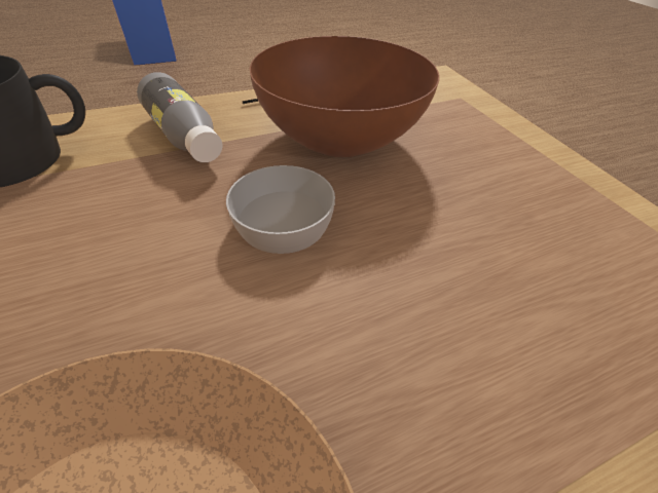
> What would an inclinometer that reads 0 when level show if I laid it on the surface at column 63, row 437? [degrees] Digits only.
37
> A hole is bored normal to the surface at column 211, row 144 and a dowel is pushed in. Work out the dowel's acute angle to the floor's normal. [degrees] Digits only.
90
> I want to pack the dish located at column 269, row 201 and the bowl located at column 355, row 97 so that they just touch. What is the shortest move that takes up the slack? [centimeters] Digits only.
2.7
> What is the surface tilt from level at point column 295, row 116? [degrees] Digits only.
79
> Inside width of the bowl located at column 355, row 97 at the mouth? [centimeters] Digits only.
17.2
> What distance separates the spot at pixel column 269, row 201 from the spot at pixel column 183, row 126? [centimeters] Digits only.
10.9
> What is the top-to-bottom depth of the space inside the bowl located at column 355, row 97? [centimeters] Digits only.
7.0
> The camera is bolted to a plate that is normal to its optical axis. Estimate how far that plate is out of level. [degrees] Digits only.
44
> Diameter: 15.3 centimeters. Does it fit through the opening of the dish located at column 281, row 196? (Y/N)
N.
